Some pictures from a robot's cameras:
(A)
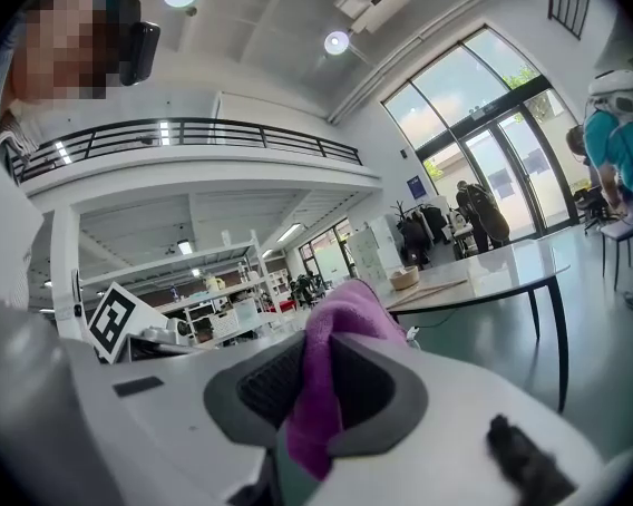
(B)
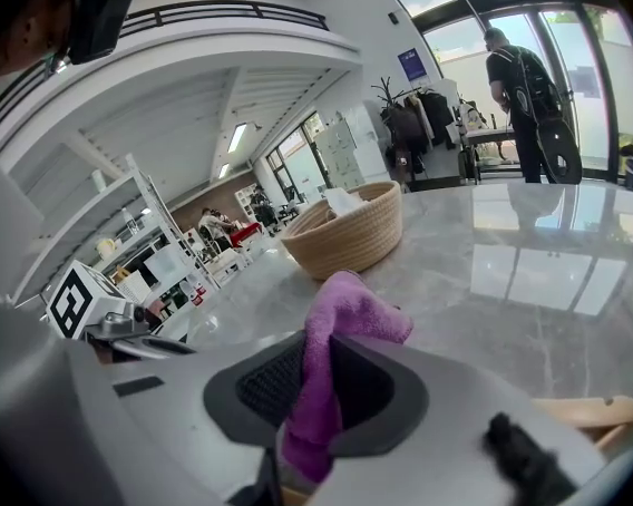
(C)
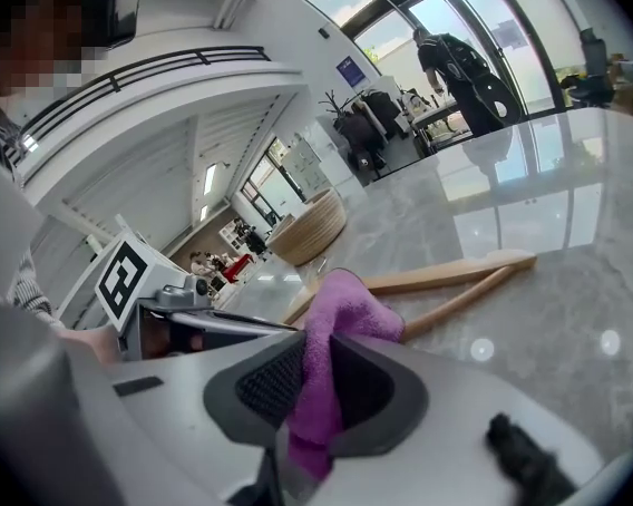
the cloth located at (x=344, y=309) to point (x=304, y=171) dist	3.6 meters.
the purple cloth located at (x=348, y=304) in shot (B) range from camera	0.1 meters.
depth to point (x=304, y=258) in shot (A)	6.0 meters.
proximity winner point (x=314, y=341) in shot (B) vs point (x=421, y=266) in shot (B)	Point (x=314, y=341) in shot (B).
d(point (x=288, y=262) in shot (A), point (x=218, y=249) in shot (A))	4.5 meters.
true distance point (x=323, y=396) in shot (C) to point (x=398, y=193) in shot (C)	0.4 meters.
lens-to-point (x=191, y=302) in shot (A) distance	1.4 meters.
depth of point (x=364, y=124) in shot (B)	2.2 meters.
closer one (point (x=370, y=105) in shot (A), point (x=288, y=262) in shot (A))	Point (x=370, y=105) in shot (A).
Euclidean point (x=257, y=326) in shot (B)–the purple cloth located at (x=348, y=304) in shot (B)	0.2 meters.
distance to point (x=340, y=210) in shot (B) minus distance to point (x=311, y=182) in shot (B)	-4.2 meters.
